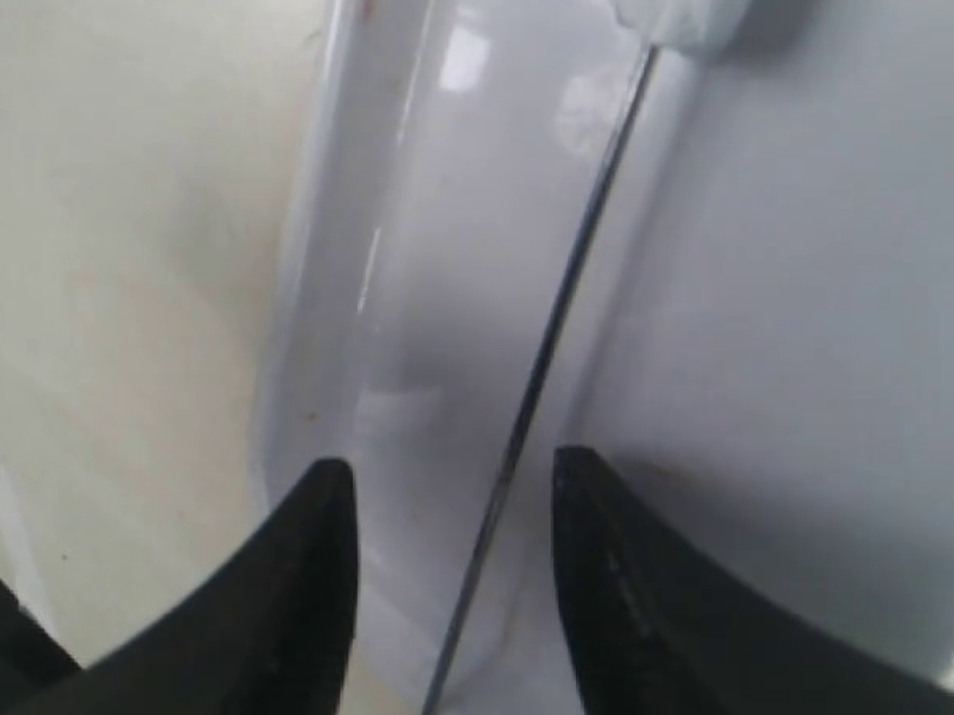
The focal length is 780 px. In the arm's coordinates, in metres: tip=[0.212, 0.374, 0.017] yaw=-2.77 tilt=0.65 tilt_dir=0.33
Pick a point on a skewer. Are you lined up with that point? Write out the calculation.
Skewer: at (545, 351)
Where the gripper would land if lowered vertically: (535, 459)
Gap right in the picture: about 0.000 m
Gap up in the picture: about 0.020 m
Picture right, in the arm's axes = (cos(yaw), sin(yaw)) = (cos(-2.77), sin(-2.77)) = (-0.932, -0.363)
Picture up, in the arm's axes = (-sin(yaw), cos(yaw)) = (0.363, -0.932)
Move = gap right * picture right + gap up * picture up = 0.000 * (-0.932, -0.363) + 0.020 * (0.363, -0.932) = (0.007, -0.019) m
New position = tip + move = (0.212, 0.374) + (0.007, -0.019) = (0.219, 0.355) m
Length of the move = sqrt(0.007^2 + (-0.019)^2) = 0.02025 m
Lined up (within 0.02 m)? 0.02025 >= 0.02, so no
